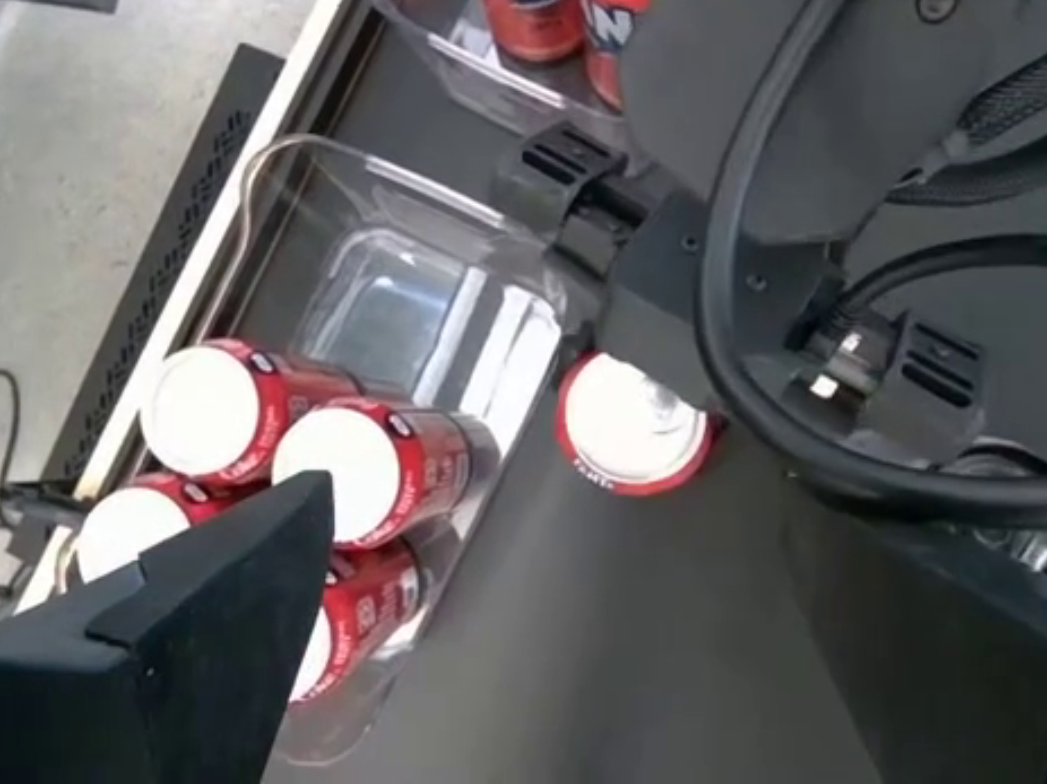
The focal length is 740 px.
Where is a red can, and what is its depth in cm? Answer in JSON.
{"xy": [634, 421], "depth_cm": 28.9}
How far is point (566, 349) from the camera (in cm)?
41.5
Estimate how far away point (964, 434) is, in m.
0.219
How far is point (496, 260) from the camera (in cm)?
42.8
